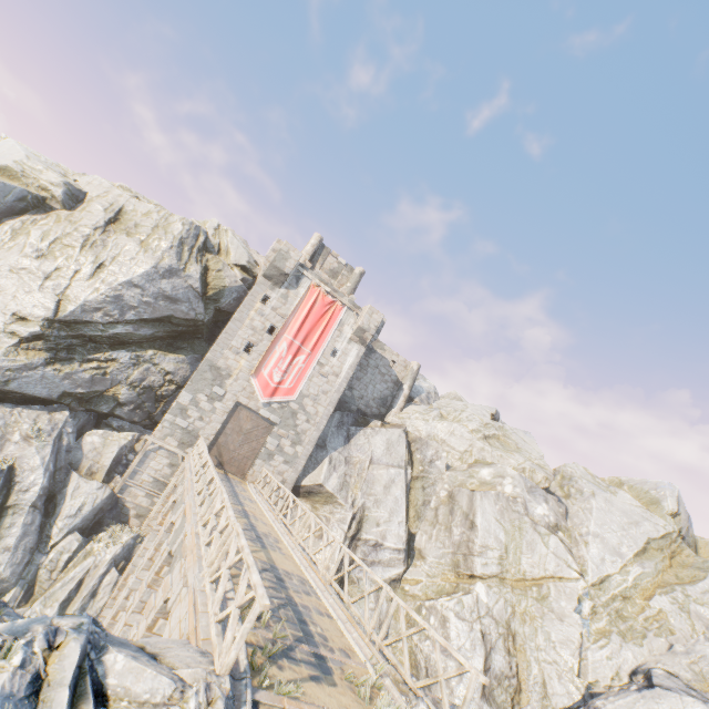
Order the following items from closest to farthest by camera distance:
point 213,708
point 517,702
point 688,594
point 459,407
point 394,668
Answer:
point 213,708 → point 394,668 → point 517,702 → point 688,594 → point 459,407

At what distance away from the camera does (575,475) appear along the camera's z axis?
82.9 ft

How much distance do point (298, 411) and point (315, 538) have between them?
8.04m

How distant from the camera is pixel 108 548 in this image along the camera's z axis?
17.2 meters

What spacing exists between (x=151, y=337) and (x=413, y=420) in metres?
20.1

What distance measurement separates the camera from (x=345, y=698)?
5.80 m

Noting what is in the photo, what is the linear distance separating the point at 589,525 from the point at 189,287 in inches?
1122

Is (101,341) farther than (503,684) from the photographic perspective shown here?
Yes

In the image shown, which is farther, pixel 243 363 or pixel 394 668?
pixel 243 363

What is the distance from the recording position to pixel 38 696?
3312mm

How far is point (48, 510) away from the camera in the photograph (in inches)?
664

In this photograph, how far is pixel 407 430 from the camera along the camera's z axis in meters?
29.3

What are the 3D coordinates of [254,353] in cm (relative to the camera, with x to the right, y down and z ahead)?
(-651, -4, 2302)

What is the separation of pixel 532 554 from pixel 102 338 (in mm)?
27247

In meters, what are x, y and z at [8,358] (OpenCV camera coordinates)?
(-16.68, 0.19, 17.08)

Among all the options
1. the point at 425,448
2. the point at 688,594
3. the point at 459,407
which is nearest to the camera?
the point at 688,594

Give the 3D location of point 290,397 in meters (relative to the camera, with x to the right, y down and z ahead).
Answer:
(-4.26, 2.85, 23.70)

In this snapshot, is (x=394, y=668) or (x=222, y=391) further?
(x=222, y=391)

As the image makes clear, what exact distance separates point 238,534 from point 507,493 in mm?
22177

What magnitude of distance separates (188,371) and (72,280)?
7748mm

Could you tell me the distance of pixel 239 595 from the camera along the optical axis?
5289 mm

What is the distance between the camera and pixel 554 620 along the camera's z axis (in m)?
17.9

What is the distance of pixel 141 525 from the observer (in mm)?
19547
